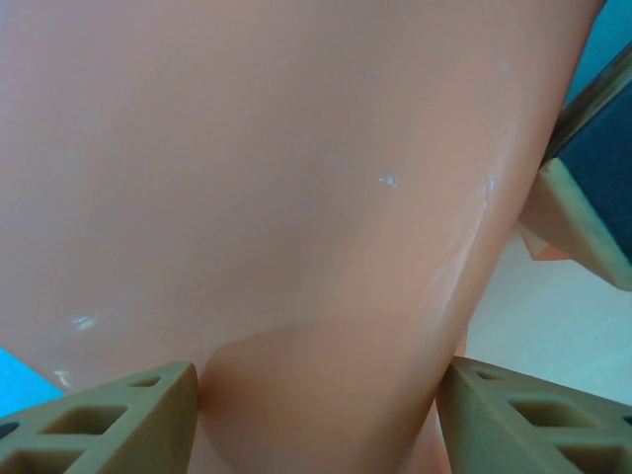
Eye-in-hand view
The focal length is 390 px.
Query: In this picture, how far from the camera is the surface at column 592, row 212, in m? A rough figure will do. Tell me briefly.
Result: The surface at column 592, row 212 lies at roughly 0.07 m from the camera.
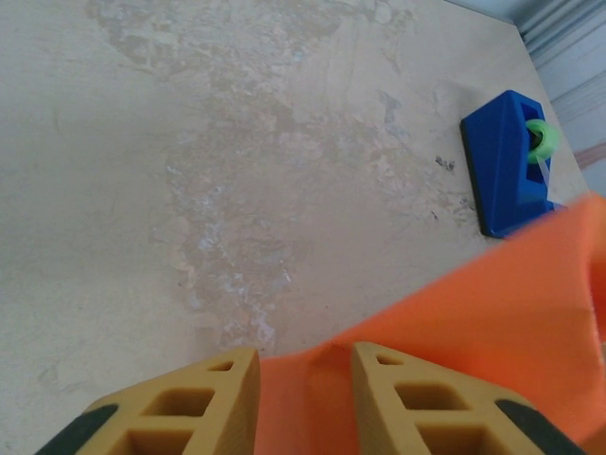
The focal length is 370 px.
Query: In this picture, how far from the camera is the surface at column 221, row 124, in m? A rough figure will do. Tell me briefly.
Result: The surface at column 221, row 124 lies at roughly 0.29 m from the camera.
